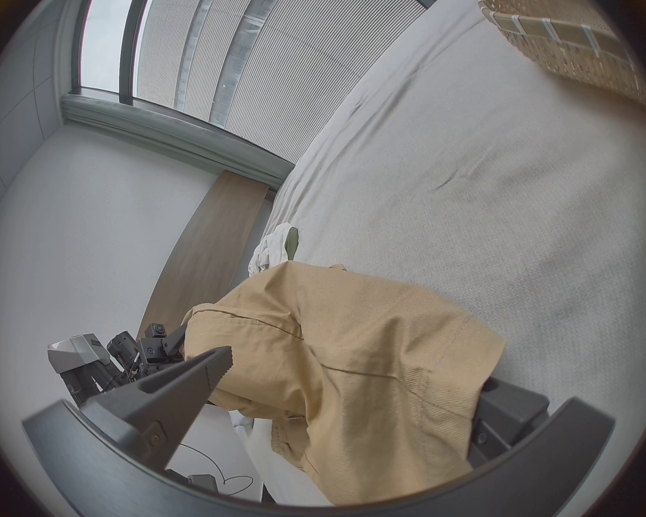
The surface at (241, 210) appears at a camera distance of 1179 mm.
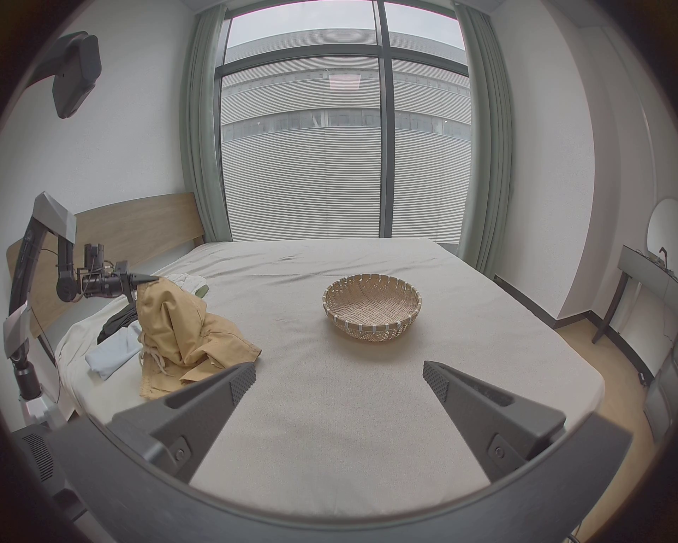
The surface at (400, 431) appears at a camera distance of 235 mm.
